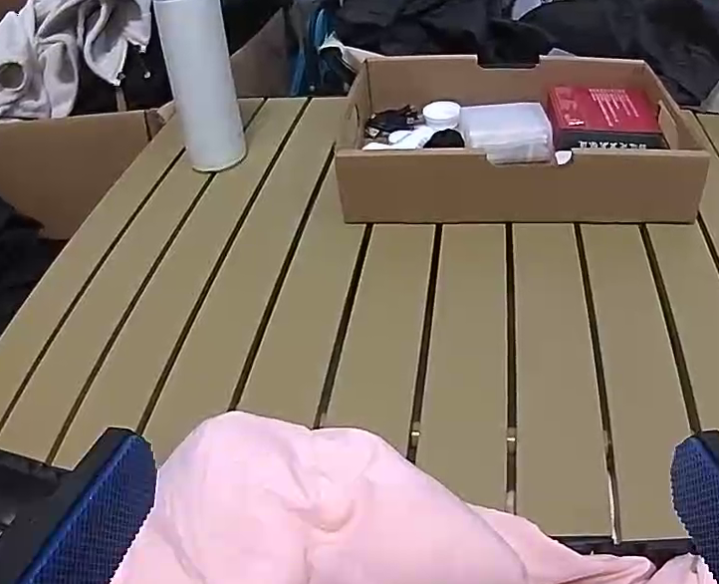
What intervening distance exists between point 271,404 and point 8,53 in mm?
702

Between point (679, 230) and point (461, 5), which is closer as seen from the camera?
point (679, 230)

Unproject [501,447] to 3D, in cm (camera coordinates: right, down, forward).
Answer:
(8.3, 9.3, 34.8)

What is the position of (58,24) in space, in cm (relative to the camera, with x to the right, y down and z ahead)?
(-42.4, -35.9, 71.8)

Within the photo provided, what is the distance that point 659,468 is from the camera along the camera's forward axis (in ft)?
1.051

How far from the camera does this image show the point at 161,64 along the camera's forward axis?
0.770 metres

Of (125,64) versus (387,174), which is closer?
(387,174)

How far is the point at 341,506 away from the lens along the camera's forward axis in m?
0.248

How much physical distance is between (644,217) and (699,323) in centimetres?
12.4

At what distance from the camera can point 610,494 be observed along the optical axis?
1.027 ft

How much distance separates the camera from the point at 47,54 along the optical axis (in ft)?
2.493

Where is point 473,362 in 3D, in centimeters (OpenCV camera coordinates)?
(7.5, 4.7, 40.1)

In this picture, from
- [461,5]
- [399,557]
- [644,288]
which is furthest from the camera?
[461,5]

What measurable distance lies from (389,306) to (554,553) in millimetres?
225

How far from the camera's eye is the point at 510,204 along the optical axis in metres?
0.493

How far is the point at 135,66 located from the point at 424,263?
53.9 cm

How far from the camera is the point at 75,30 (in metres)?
0.735

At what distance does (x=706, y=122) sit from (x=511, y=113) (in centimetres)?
26.6

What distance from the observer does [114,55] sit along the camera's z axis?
755 millimetres

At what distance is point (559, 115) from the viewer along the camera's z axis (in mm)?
562

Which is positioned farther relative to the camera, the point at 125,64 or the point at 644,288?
the point at 125,64

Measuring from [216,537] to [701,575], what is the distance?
0.234m

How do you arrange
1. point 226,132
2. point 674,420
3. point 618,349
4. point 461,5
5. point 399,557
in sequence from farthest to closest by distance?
1. point 461,5
2. point 226,132
3. point 618,349
4. point 674,420
5. point 399,557
